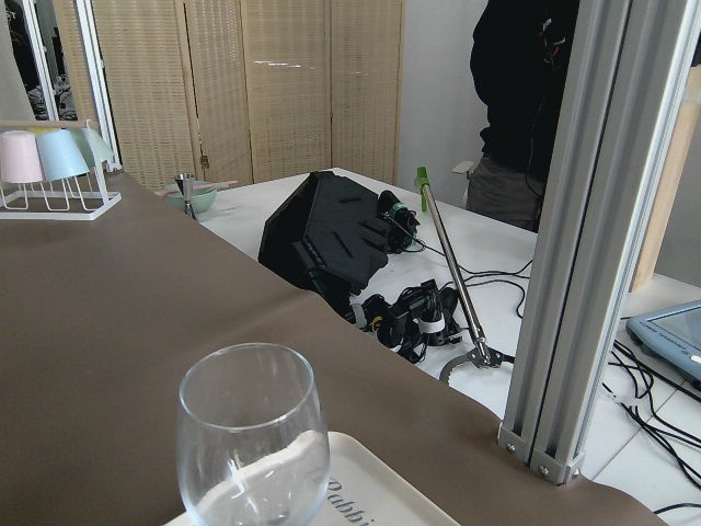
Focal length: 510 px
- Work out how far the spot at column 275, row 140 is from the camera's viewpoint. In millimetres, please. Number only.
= 2210
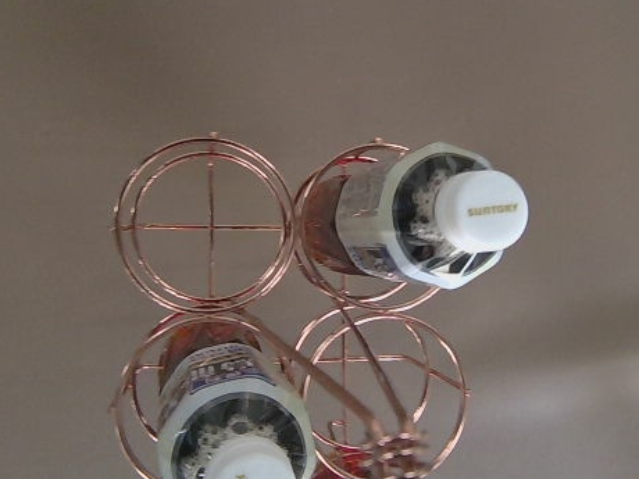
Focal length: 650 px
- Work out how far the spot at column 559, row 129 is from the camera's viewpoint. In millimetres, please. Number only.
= 612
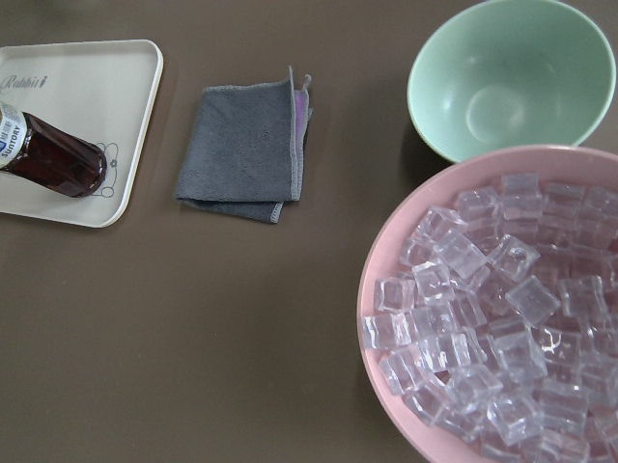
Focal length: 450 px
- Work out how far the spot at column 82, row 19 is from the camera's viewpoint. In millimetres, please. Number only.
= 549
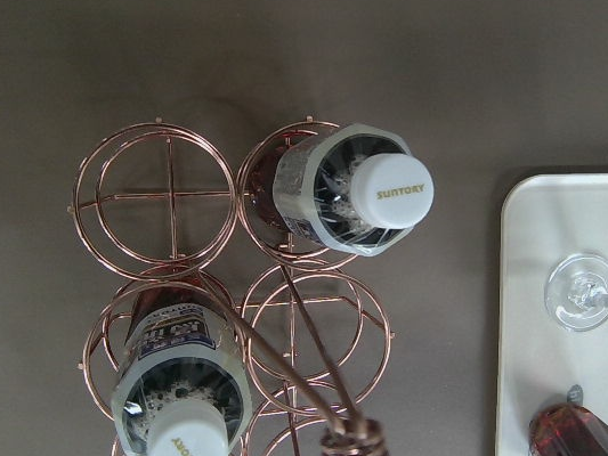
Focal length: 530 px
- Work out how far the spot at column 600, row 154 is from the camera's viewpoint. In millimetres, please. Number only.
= 447
